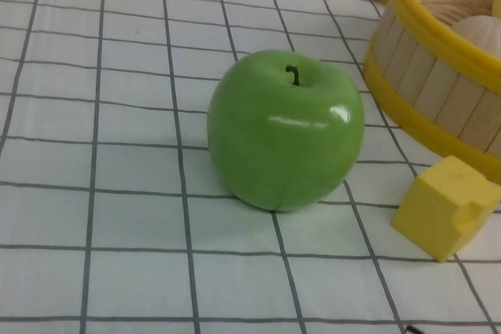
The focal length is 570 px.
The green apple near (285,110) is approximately 75 millimetres in width.
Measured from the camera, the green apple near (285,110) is 259 millimetres away.
